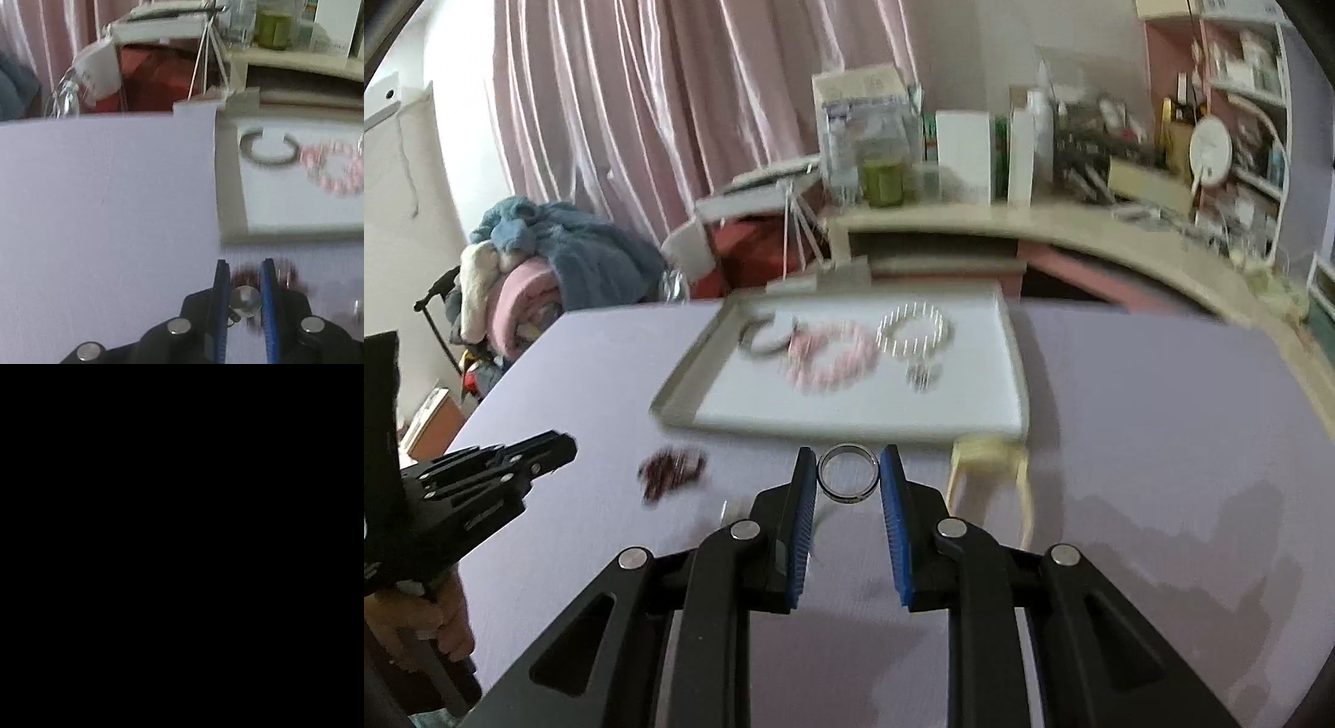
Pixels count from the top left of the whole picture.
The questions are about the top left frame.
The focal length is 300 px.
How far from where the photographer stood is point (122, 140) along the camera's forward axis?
36.1 cm

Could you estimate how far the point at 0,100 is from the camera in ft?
2.67

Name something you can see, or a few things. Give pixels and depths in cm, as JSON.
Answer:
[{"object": "small silver earring", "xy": [245, 300], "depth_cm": 11.3}, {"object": "tray", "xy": [232, 191], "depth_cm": 27.9}]

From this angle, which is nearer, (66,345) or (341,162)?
(66,345)

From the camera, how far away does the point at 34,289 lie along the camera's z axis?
8.53 inches

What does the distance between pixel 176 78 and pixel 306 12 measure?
1.227 feet

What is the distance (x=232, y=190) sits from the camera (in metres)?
0.28

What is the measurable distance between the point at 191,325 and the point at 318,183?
0.25 metres

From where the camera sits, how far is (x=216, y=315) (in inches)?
3.08

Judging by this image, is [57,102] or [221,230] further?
[57,102]

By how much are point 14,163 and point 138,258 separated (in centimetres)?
24.0

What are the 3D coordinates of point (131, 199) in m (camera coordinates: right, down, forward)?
(-0.050, 0.016, 0.285)

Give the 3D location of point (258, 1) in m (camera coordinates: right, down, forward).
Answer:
(0.157, -0.430, 0.589)

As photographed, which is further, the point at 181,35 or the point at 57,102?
the point at 57,102

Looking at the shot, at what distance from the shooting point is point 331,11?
22.82 inches

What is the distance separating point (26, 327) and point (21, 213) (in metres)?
0.13

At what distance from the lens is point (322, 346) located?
57 millimetres

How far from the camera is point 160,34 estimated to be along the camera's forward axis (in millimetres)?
557
